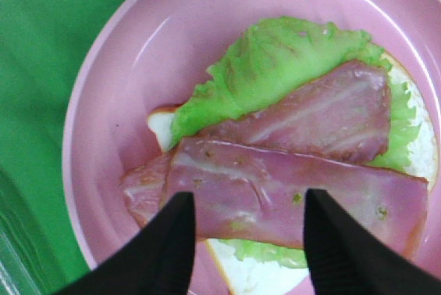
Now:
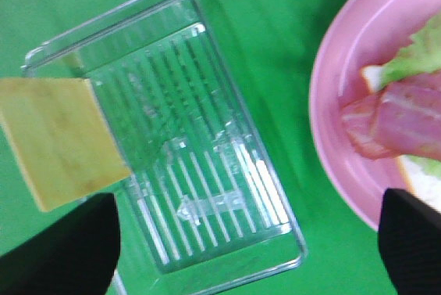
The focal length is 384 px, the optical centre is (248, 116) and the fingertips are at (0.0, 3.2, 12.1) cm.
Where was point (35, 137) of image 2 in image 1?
out of view
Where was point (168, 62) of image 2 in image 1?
out of view
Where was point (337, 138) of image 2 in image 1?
[120, 222]
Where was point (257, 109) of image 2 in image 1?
out of view
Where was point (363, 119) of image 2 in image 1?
[152, 192]
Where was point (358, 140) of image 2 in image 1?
[148, 222]
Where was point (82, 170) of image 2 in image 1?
out of view
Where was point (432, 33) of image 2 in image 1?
[236, 63]
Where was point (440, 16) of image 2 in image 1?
[245, 39]
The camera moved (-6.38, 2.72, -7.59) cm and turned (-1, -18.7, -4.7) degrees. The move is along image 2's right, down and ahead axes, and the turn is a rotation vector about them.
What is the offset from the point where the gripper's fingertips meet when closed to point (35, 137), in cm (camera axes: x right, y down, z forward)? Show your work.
In image 1: out of view, so can't triangulate
Depth ≈ 25.2 cm
Right of the camera ≈ -13.8 cm
Down from the camera ≈ 1.3 cm
From the fingertips = (right, down, depth) - fingertips = (-13.8, 1.3, 25.2) - (0.0, 3.2, 12.1) = (-13.8, -1.9, 13.1) cm
Between the fingers? no
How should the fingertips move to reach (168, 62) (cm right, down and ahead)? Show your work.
In image 1: out of view, so can't triangulate
Depth ≈ 30.0 cm
Right of the camera = (x - centre x) × depth / focal length = (168 - 248) × 30.0 / 384 = -6.2 cm
Down from the camera = (y - centre y) × depth / focal length = (62 - 116) × 30.0 / 384 = -4.2 cm
From the fingertips = (right, down, depth) - fingertips = (-6.2, -4.2, 30.0) - (0.0, 3.2, 12.1) = (-6.2, -7.4, 17.9) cm
Between the fingers? no
